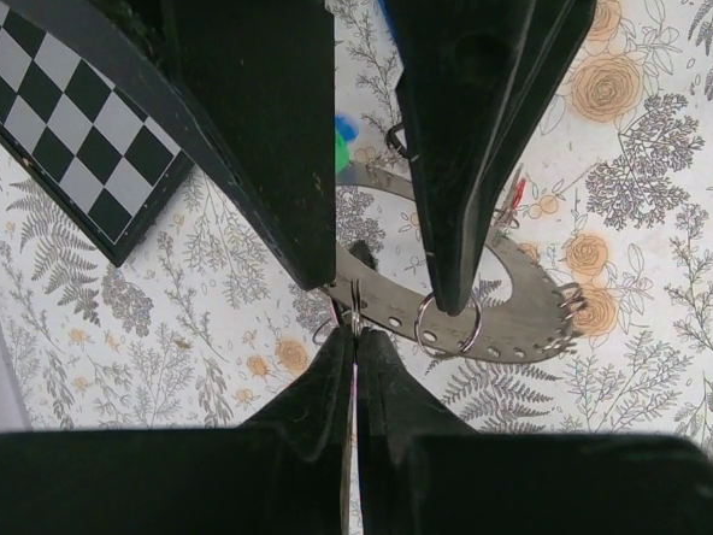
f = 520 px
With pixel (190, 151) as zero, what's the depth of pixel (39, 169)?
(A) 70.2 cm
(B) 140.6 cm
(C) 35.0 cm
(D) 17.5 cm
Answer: (C)
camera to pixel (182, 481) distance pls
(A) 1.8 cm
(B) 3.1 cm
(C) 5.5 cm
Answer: (B)
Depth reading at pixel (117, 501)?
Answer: 3.1 cm
